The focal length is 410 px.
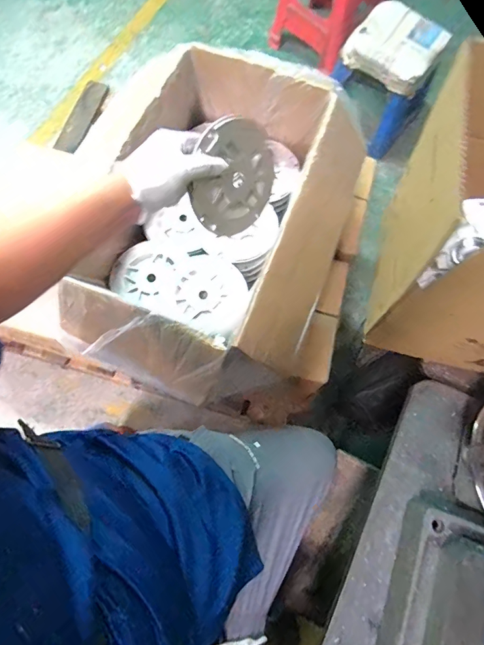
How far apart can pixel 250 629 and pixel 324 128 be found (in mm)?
698

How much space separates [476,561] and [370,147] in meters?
1.39

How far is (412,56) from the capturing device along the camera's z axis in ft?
4.27

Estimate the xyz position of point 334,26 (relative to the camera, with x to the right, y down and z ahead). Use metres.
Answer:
(0.328, -1.048, 1.438)

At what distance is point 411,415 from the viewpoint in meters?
0.61

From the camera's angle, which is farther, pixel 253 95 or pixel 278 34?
pixel 278 34

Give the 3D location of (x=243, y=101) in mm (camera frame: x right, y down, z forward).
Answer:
(2, -374, 687)

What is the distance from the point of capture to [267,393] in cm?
111.8

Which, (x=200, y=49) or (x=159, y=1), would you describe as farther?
(x=159, y=1)

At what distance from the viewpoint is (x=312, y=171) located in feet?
1.95

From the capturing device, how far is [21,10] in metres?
1.68

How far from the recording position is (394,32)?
4.227 ft

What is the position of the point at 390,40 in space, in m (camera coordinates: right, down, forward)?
(0.473, -0.899, 1.293)

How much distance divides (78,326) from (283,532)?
40.5 centimetres

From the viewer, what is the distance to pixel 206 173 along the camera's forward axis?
43.6 centimetres

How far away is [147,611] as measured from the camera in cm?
32.8

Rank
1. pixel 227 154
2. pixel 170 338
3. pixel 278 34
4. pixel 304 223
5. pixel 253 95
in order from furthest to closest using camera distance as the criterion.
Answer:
pixel 278 34 → pixel 253 95 → pixel 304 223 → pixel 170 338 → pixel 227 154

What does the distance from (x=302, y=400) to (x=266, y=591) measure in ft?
1.87

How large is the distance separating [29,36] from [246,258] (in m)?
1.68

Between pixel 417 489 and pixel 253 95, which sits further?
pixel 253 95

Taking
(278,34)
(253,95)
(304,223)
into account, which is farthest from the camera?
(278,34)

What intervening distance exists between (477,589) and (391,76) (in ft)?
4.32

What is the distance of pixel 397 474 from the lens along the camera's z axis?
58.1 centimetres
